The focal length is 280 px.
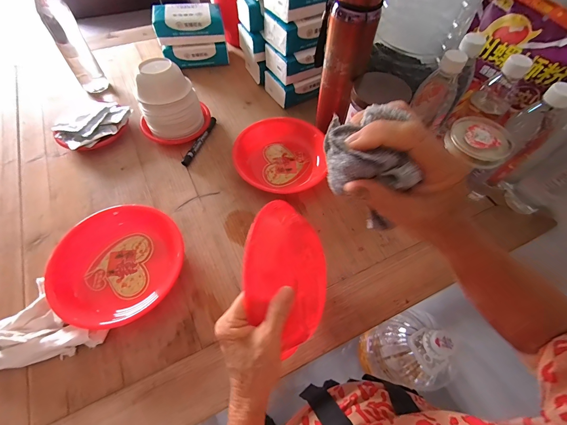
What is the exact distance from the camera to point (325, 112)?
0.572 meters

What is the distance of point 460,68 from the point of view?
40.3cm

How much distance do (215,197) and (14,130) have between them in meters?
0.487

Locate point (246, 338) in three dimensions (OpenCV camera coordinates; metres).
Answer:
(-0.035, 0.121, 0.272)

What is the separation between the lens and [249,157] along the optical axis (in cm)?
55.1

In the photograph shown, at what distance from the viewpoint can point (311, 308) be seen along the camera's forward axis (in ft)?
1.143

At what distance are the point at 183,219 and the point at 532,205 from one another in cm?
65.5

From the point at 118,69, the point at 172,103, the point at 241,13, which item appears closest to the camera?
the point at 172,103

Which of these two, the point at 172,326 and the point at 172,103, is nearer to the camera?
the point at 172,326

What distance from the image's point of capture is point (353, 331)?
42.2 cm

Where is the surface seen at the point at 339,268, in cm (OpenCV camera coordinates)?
(9.3, 9.3, 47.1)

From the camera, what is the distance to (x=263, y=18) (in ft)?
1.886

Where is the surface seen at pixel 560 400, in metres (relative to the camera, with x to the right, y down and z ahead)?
(0.236, 0.160, 0.241)

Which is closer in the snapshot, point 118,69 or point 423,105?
point 423,105

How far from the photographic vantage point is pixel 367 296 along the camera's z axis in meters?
0.450

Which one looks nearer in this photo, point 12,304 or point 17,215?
point 12,304

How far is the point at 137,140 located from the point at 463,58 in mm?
596

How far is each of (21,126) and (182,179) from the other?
1.315ft

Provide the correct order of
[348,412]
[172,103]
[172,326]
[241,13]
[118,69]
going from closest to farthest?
[348,412]
[172,326]
[172,103]
[241,13]
[118,69]

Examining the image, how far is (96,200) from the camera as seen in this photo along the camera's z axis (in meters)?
0.527

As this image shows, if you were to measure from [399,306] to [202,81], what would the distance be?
26.40 inches

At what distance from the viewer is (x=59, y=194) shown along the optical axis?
0.529 m

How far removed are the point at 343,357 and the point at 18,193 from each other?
128.1 cm
